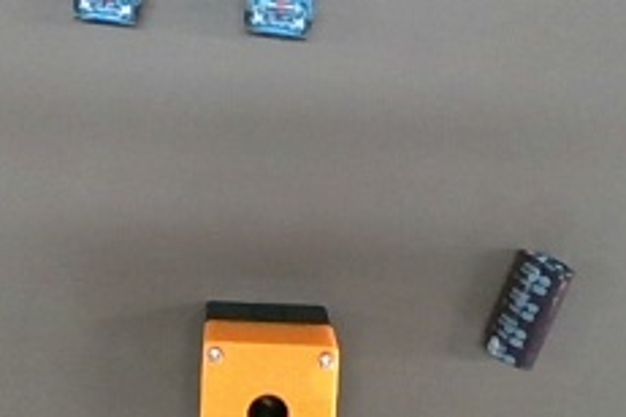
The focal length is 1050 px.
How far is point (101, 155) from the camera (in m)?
0.602
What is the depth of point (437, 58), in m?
0.590
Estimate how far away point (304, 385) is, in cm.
55.5
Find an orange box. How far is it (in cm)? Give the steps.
Pixel: (272, 358)
Edges: (203, 391), (338, 395)
Size in pixels = sqrt((338 - 203)**2 + (395 - 391)**2) = 135 px
Actual size ~ 7.2 cm
Distance = focal length * actual size / size in pixels = 1050 * 7.2 / 135 = 56.0 cm
